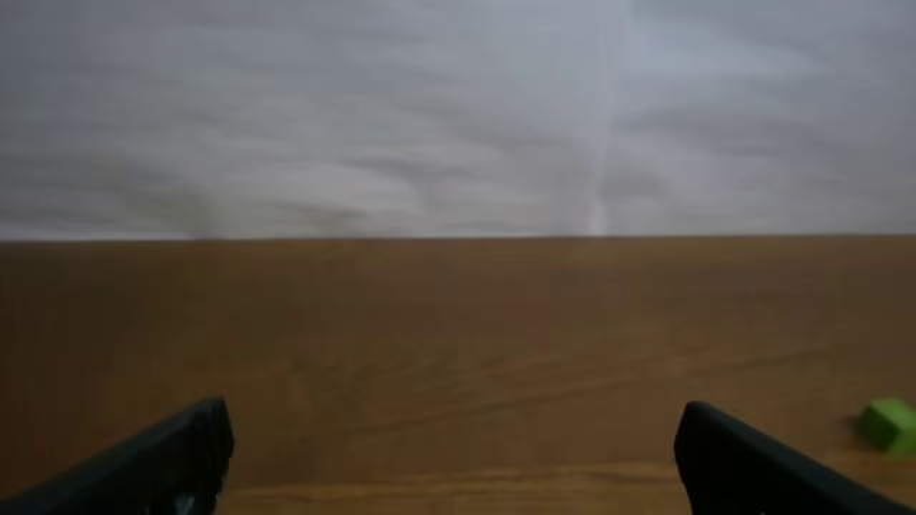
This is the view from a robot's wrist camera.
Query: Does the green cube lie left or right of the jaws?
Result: Right.
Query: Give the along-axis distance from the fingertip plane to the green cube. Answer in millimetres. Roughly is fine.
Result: 197mm.
